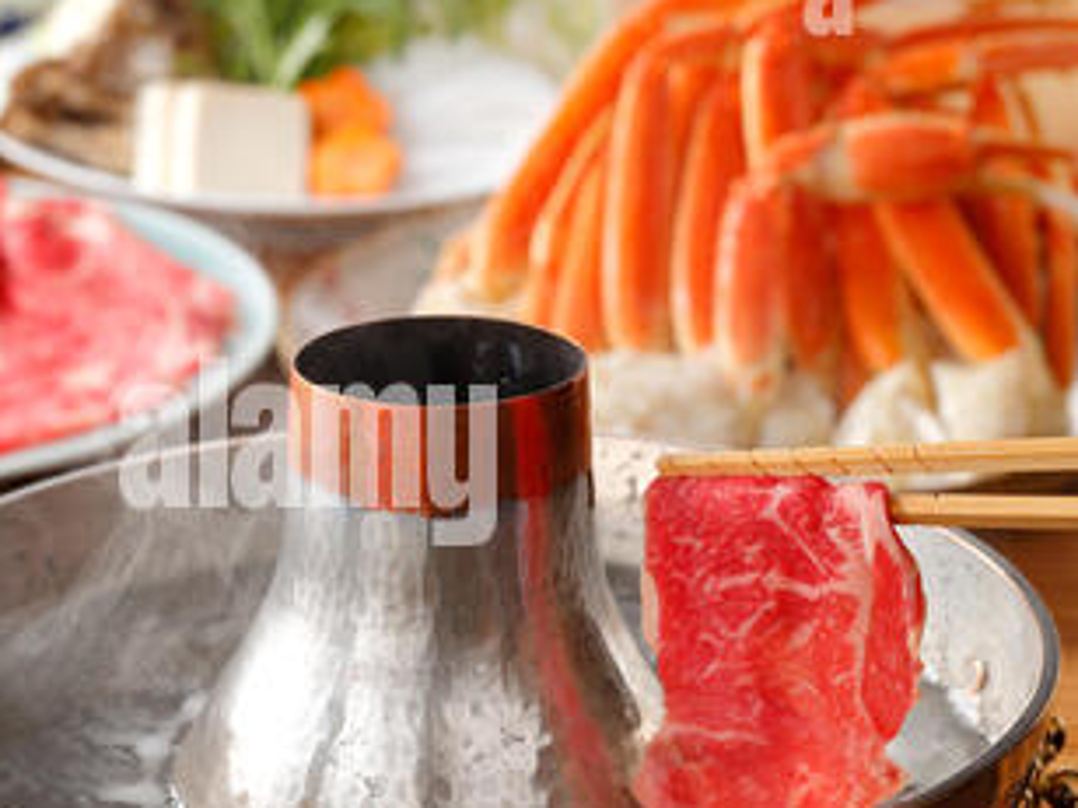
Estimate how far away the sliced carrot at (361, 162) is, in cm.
179.3
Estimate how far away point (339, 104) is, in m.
1.880
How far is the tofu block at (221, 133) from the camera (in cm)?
176.3
